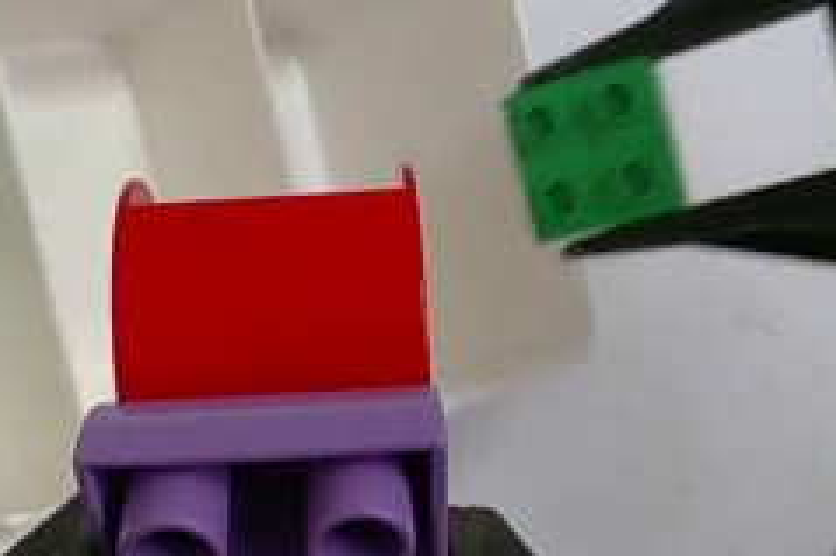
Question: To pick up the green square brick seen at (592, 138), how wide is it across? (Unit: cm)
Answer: roughly 3.0 centimeters

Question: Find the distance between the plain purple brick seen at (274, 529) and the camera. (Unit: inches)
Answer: roughly 5.2 inches

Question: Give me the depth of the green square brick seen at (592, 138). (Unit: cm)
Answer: roughly 28.0 centimeters

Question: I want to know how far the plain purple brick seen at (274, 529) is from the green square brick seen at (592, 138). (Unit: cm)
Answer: roughly 17.1 centimeters

